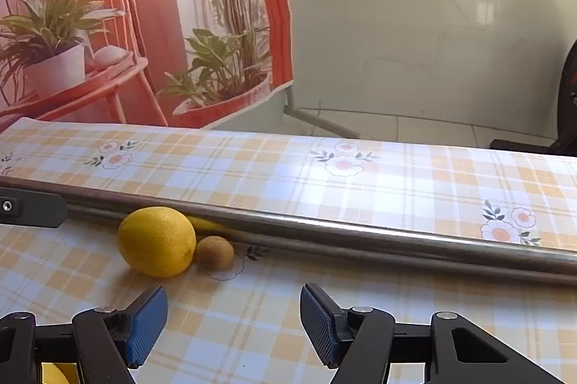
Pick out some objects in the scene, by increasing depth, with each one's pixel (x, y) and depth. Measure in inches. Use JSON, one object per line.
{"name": "yellow lemon", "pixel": [156, 242], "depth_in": 10.8}
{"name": "small brown ball", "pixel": [215, 253], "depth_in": 11.4}

